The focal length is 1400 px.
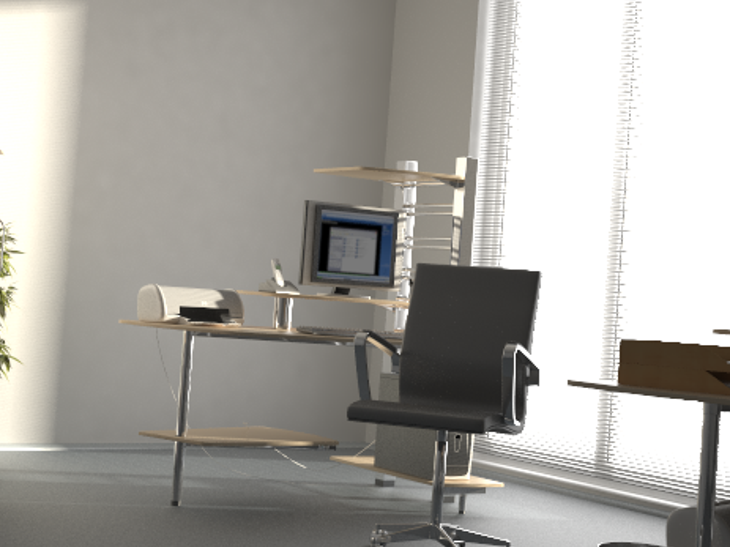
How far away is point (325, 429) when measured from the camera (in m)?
8.17

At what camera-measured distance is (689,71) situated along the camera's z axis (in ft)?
21.8

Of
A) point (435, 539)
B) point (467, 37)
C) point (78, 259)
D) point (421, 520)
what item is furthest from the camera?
point (467, 37)

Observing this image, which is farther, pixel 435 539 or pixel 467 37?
pixel 467 37

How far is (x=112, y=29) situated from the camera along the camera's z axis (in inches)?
289

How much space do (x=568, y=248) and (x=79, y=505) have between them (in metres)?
2.95

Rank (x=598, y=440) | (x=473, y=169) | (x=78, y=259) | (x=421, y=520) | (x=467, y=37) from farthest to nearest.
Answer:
(x=467, y=37), (x=78, y=259), (x=598, y=440), (x=473, y=169), (x=421, y=520)

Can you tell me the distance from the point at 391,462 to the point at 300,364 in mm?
1908

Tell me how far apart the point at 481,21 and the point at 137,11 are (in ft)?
6.17

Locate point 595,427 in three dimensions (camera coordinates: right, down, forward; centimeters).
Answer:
(115, 77, 701)

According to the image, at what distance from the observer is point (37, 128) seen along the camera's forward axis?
713 centimetres

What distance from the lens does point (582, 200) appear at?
7188 millimetres

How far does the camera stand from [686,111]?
21.2ft

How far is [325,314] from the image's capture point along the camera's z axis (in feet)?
26.7

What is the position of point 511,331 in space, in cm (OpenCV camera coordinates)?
(54, 21, 510)

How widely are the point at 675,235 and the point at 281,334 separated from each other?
6.72 ft

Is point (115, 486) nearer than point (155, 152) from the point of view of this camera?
Yes

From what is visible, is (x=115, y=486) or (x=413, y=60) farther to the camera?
(x=413, y=60)

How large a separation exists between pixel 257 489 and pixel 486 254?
83.4 inches

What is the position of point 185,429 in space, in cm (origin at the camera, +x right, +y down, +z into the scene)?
(-73, 64, 572)

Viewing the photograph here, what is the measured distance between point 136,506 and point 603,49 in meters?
3.34

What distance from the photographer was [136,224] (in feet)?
24.5

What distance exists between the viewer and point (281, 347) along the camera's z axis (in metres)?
7.99
